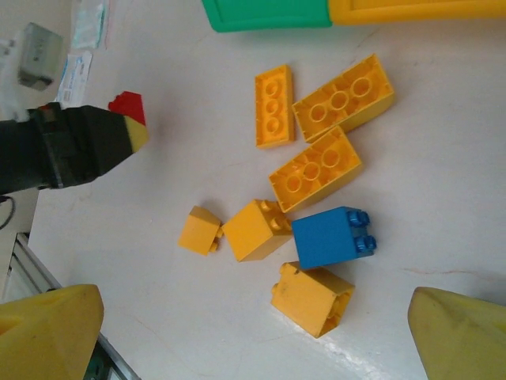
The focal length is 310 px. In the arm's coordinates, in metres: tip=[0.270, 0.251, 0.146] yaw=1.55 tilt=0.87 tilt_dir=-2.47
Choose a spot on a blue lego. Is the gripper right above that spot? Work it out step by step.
Blue lego: pixel (333, 237)
Spot straight below the gripper: (379, 269)
Offset right in the picture ≈ -0.017 m
Offset up in the picture ≈ 0.021 m
Picture right, in the arm's axes = (cos(yaw), sin(yaw)) = (cos(1.55), sin(1.55)) = (0.021, 1.000)
Picture up, in the arm's axes = (-sin(yaw), cos(yaw)) = (-1.000, 0.021)
Move = offset right × picture right + offset up × picture up = -0.017 × (0.021, 1.000) + 0.021 × (-1.000, 0.021) = (-0.021, -0.017) m
Goal = tip + move = (0.270, 0.251) + (-0.021, -0.017) = (0.249, 0.234) m
Length of the move = √((-0.021)² + (-0.017)²) = 0.027 m
Lined up (within 0.02 m)? 0.027 ≥ 0.02, so no
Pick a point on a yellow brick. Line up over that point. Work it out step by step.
Yellow brick: pixel (313, 297)
Spot straight below the gripper: (379, 269)
Offset right in the picture ≈ -0.032 m
Offset up in the picture ≈ -0.016 m
Picture right, in the arm's axes = (cos(yaw), sin(yaw)) = (cos(1.55), sin(1.55)) = (0.021, 1.000)
Picture up, in the arm's axes = (-sin(yaw), cos(yaw)) = (-1.000, 0.021)
Move = offset right × picture right + offset up × picture up = -0.032 × (0.021, 1.000) + (-0.016) × (-1.000, 0.021) = (0.015, -0.032) m
Goal = tip + move = (0.270, 0.251) + (0.015, -0.032) = (0.285, 0.219) m
Length of the move = √(0.015² + (-0.032)²) = 0.035 m
Already lined up (within 0.02 m)? 0.035 ≥ 0.02, so no
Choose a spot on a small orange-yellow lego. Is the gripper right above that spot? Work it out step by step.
Small orange-yellow lego: pixel (202, 231)
Spot straight below the gripper: (379, 269)
Offset right in the picture ≈ -0.143 m
Offset up in the picture ≈ 0.026 m
Picture right, in the arm's axes = (cos(yaw), sin(yaw)) = (cos(1.55), sin(1.55)) = (0.021, 1.000)
Picture up, in the arm's axes = (-sin(yaw), cos(yaw)) = (-1.000, 0.021)
Move = offset right × picture right + offset up × picture up = -0.143 × (0.021, 1.000) + 0.026 × (-1.000, 0.021) = (-0.029, -0.142) m
Goal = tip + move = (0.270, 0.251) + (-0.029, -0.142) = (0.241, 0.109) m
Length of the move = √((-0.029)² + (-0.142)²) = 0.145 m
Lined up (within 0.02 m)? 0.145 ≥ 0.02, so no
